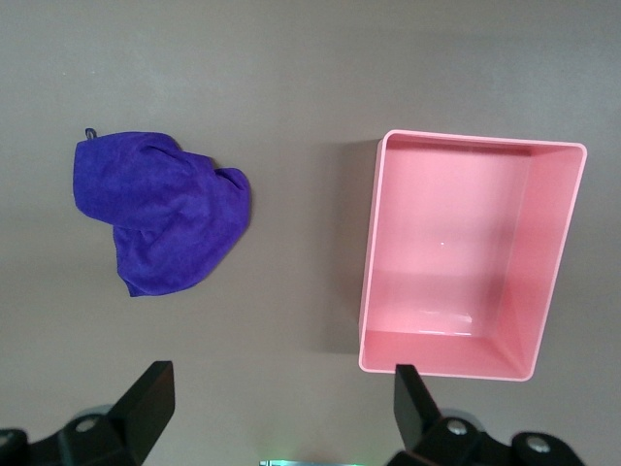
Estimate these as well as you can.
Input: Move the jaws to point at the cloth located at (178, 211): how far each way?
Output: 18.5cm to the left, then 4.8cm up
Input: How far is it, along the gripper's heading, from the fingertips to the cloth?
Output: 40.2cm
